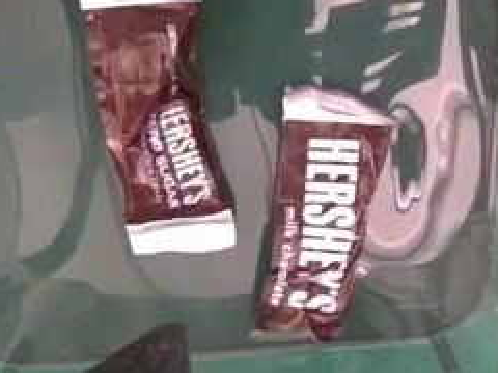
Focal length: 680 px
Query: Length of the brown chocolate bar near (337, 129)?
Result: around 2.7 inches
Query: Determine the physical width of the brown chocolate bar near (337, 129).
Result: around 1.0 inches
